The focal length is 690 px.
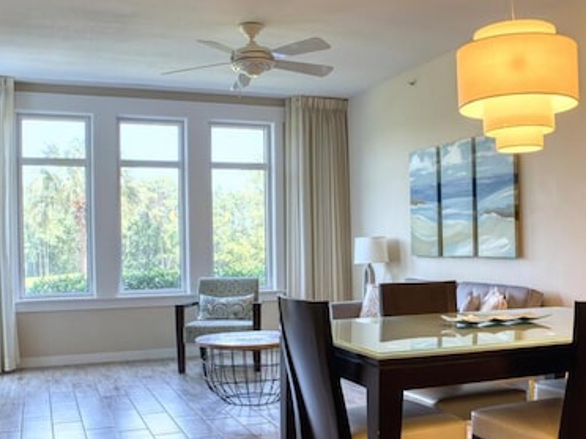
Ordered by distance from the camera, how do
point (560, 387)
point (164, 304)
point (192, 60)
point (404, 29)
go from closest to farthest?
point (560, 387) < point (404, 29) < point (192, 60) < point (164, 304)

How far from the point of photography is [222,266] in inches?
296

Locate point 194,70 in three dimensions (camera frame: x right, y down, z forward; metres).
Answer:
(-0.86, -1.31, 6.28)

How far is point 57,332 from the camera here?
690 centimetres

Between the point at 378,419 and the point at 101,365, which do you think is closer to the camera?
the point at 378,419

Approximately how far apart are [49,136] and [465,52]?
5.38 m

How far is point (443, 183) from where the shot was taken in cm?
586

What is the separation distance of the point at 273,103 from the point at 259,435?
14.4ft

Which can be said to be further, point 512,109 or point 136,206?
point 136,206

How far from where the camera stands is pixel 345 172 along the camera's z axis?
7760 millimetres

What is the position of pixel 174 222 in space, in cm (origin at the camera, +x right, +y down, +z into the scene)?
(-124, 4, 741)

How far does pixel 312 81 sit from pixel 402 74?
2.95 ft

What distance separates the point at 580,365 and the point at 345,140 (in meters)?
5.66

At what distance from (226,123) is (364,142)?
1.51 meters

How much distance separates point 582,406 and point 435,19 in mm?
3342

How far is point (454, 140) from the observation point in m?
5.75

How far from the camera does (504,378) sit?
7.98 ft

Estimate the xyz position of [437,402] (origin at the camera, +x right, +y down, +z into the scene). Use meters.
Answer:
(0.65, 0.82, 3.04)

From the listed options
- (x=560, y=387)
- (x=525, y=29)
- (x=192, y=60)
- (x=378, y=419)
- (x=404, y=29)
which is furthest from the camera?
(x=192, y=60)

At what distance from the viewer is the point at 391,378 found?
2.24 m

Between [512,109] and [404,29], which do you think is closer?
[512,109]

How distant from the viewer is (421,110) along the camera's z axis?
625 cm

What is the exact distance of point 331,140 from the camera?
7.72 meters
